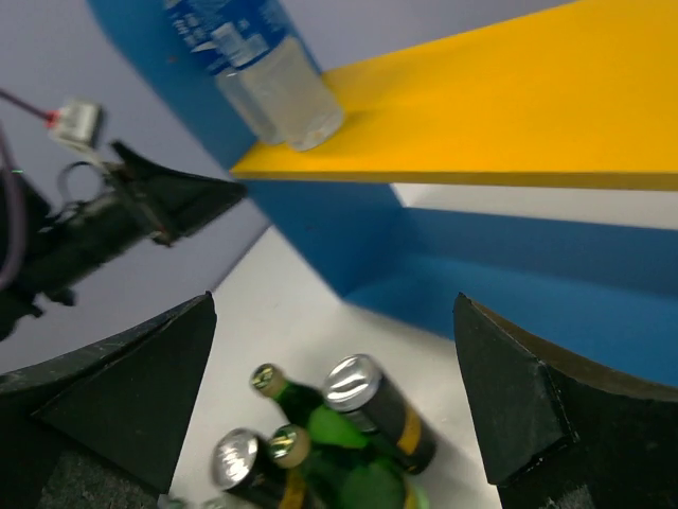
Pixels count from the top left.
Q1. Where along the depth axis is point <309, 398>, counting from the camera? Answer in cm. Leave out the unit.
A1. 39.0

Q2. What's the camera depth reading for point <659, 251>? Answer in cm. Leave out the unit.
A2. 43.6

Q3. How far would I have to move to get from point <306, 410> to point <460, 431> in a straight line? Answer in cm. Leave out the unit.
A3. 16.7

